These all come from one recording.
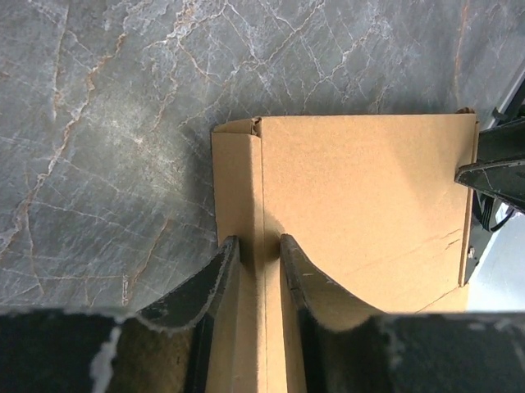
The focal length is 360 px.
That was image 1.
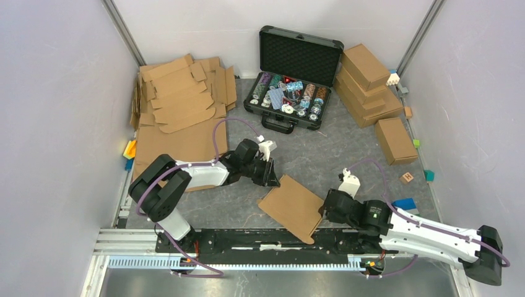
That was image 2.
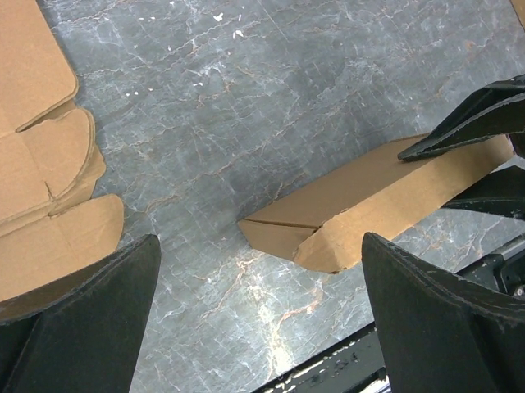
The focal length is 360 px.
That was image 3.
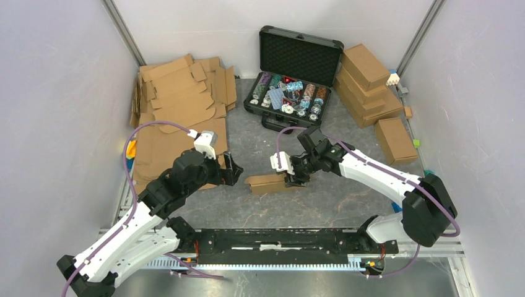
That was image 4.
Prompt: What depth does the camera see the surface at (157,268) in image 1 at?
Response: approx. 15.0 centimeters

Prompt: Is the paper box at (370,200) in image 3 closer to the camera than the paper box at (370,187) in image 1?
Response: no

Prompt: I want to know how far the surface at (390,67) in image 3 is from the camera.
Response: approx. 42.7 centimeters

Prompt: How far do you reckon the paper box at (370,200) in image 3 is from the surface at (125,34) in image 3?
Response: approx. 26.3 centimeters

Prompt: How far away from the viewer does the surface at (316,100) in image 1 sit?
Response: approx. 18.9 centimeters

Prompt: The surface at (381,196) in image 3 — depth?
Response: approx. 22.8 centimeters

